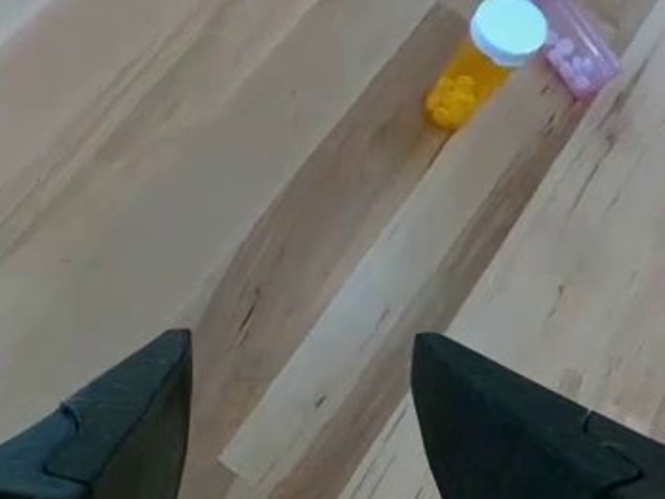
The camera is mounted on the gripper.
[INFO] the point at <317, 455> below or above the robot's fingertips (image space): below
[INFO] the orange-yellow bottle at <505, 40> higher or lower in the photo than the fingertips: higher
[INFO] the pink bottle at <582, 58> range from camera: 29.0cm
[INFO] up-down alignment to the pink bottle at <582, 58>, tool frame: 4.4cm up
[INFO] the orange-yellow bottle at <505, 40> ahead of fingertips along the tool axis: 14.1cm
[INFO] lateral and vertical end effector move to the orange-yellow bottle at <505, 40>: 8.0cm to the right, 5.2cm up
